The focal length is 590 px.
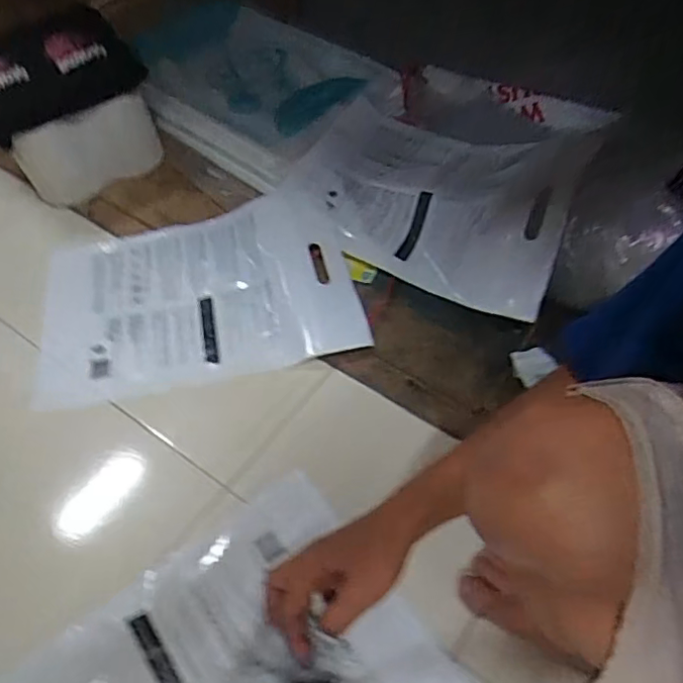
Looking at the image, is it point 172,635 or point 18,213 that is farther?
point 18,213

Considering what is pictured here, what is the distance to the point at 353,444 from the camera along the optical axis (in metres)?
0.715

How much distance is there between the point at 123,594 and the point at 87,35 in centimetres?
82.1

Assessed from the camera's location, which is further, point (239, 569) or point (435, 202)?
point (435, 202)

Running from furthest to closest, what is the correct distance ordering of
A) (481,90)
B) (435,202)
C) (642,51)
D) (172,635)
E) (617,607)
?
(481,90), (642,51), (435,202), (172,635), (617,607)

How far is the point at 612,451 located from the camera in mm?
278

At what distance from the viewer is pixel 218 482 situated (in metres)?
0.685

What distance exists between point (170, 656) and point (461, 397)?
44.4cm

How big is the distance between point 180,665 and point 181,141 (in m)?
0.807

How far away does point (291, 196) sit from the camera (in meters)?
0.930

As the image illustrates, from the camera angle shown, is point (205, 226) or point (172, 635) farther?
point (205, 226)

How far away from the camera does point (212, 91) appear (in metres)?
1.066

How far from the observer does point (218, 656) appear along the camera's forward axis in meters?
0.574

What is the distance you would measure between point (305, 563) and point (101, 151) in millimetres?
755

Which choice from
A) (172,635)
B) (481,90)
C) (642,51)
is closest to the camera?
(172,635)

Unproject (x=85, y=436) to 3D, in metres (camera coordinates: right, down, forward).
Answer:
(-0.318, 0.118, 0.726)

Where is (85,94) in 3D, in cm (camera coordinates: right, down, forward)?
(-40.9, -39.4, 93.5)

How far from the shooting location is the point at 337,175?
956 millimetres

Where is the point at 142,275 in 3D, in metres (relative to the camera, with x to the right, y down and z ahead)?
(-0.300, -0.100, 0.884)

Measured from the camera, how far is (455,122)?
1.122 meters

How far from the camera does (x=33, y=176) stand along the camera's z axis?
921 mm

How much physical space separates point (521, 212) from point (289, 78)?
0.545 m

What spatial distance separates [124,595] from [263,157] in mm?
675
